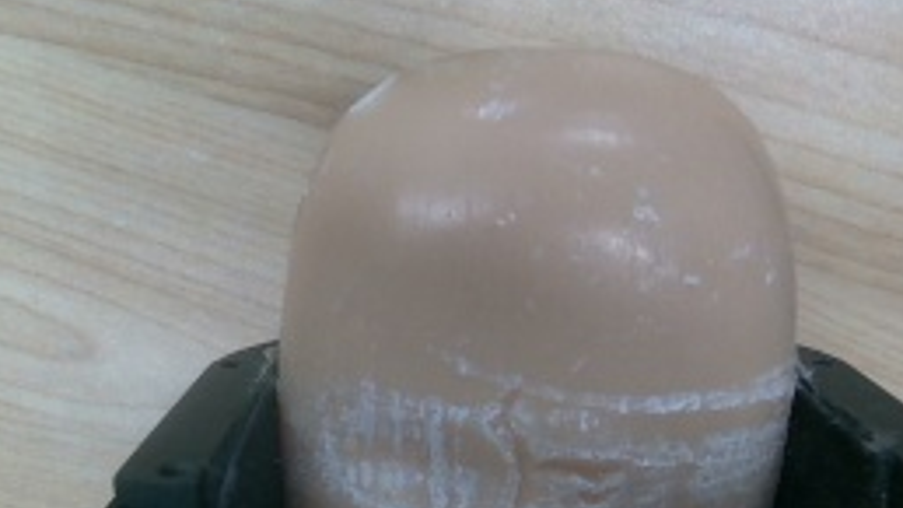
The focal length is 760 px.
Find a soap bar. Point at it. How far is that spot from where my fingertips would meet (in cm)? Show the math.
Where the fingertips would meet: pixel (538, 415), depth ~ 11.2 cm
Soap bar: pixel (537, 338), depth ~ 7.1 cm
Ahead = object depth - fingertip depth = 7.1 - 11.2 = -4.1 cm
Right of the fingertips ~ -0.3 cm
Down from the fingertips ~ -1.0 cm
Straight-line distance = sqrt(ahead**2 + right**2 + down**2) = sqrt((-4.1)**2 + (-0.3)**2 + (-1.0)**2) = 4.2 cm
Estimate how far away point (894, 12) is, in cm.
11.3
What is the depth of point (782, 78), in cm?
11.7
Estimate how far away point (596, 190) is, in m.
0.07
